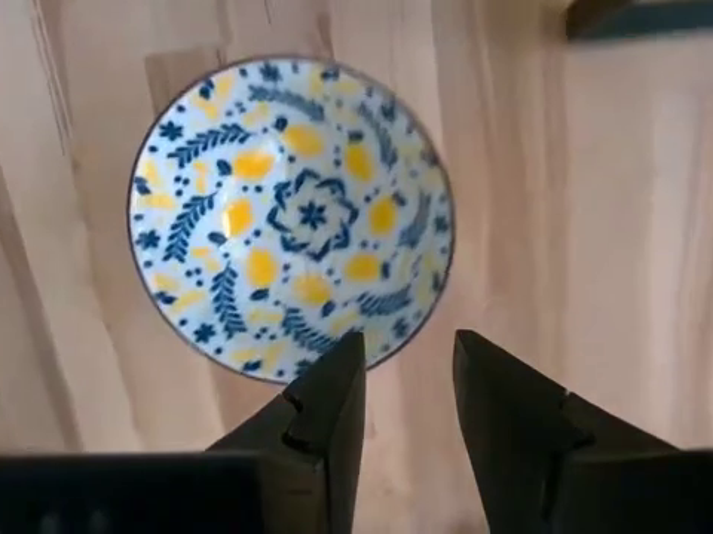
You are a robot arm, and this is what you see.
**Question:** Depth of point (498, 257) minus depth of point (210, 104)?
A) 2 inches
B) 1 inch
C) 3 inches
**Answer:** A

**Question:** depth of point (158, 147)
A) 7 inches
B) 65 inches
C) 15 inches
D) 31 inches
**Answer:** A

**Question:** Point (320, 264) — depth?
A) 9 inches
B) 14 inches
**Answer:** A

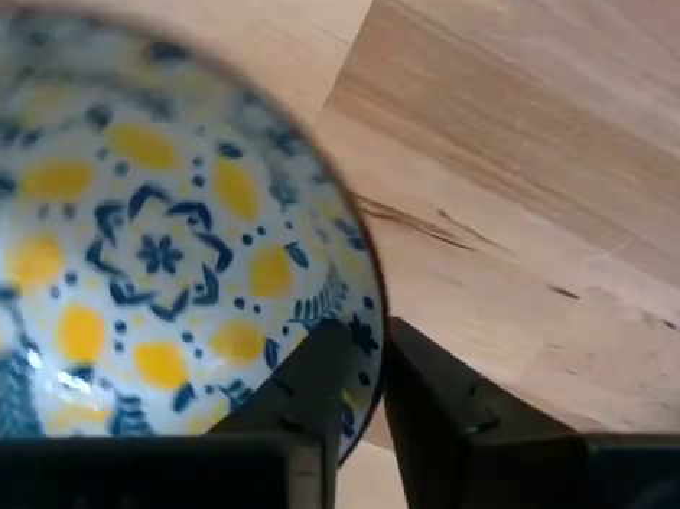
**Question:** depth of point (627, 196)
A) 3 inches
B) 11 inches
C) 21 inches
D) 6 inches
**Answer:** D

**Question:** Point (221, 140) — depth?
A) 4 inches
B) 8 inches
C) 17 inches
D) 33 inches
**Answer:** A

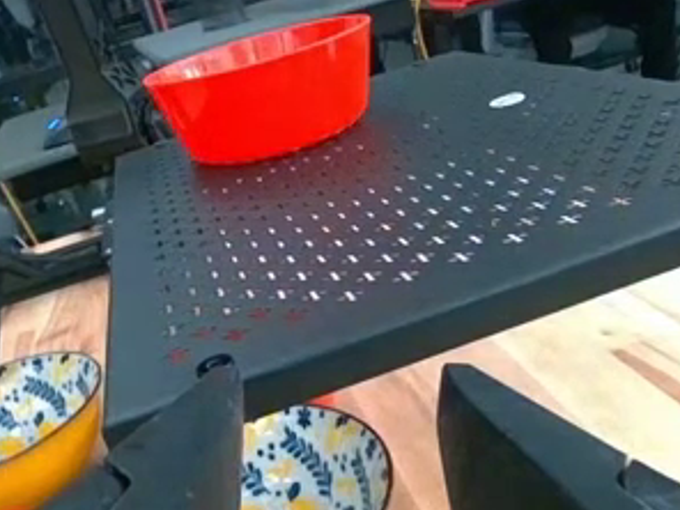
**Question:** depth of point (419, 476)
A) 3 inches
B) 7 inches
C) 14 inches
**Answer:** C

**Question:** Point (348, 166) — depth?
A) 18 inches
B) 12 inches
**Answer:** B

